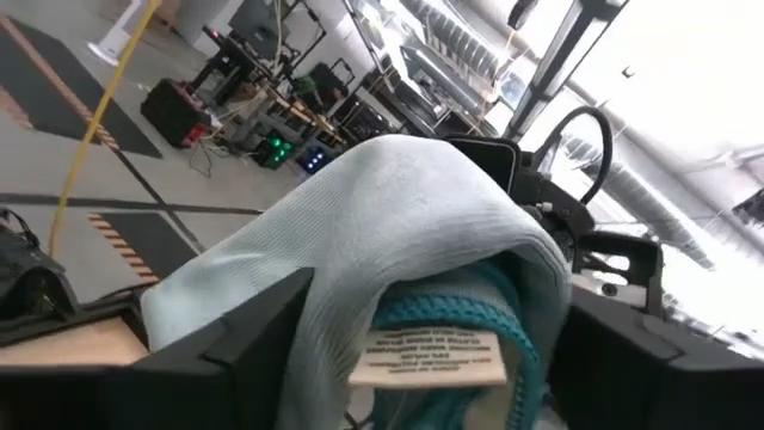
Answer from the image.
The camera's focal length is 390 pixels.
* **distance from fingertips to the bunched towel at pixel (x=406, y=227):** 0.036 m
